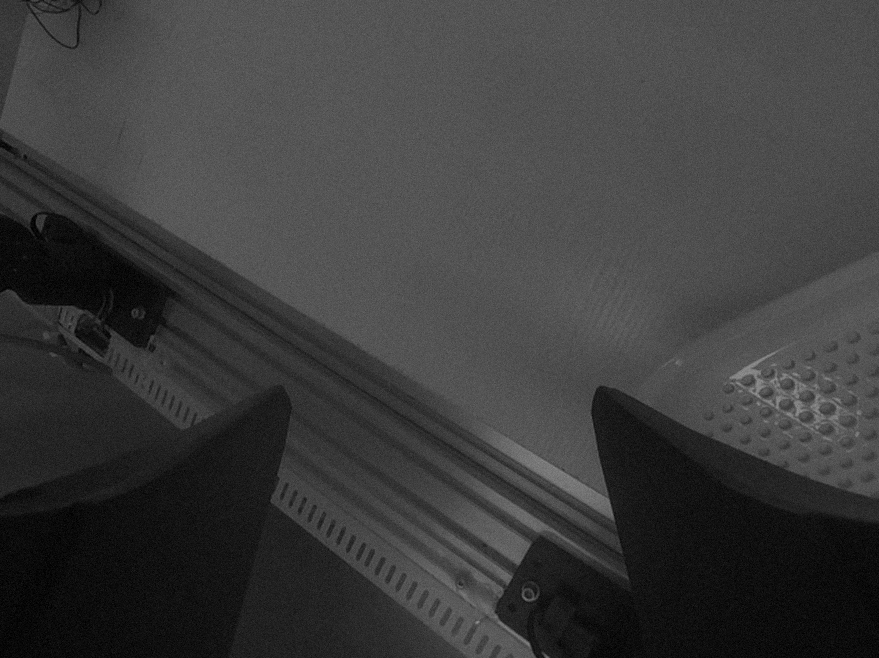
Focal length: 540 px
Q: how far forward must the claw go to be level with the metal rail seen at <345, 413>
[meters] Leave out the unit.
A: 0.150
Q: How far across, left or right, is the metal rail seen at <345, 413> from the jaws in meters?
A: left 0.082
